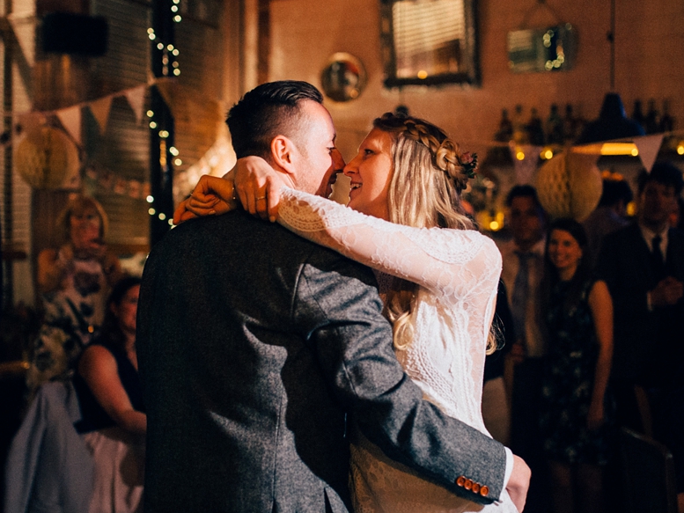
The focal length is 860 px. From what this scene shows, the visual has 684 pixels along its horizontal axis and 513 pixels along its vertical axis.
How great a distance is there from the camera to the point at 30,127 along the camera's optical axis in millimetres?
5046

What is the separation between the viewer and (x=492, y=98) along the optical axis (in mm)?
7437

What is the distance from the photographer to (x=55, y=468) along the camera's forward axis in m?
2.84

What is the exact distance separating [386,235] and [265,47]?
765cm

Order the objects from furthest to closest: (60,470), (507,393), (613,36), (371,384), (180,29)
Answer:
(180,29)
(613,36)
(507,393)
(60,470)
(371,384)

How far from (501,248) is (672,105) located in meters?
2.96

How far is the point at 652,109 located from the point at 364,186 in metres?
5.69

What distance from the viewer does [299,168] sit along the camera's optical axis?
1.47m

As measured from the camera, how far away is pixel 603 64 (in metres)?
6.94

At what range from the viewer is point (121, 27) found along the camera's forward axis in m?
7.44

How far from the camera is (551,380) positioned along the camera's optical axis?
380cm

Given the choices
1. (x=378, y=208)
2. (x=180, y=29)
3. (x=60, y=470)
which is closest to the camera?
(x=378, y=208)

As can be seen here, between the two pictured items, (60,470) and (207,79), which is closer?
(60,470)

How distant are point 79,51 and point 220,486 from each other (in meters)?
5.50

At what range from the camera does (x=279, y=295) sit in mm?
1279

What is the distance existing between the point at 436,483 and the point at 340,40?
7.28 m

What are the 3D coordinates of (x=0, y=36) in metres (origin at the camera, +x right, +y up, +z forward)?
(-2.50, 1.61, 6.28)

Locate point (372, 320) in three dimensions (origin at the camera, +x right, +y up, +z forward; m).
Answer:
(0.05, -0.10, 1.28)

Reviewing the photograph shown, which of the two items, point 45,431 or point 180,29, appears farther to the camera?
point 180,29

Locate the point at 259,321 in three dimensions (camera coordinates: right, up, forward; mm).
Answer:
(-125, -98, 1296)

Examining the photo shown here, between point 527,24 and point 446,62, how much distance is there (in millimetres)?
750

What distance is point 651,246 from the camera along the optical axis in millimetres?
4181
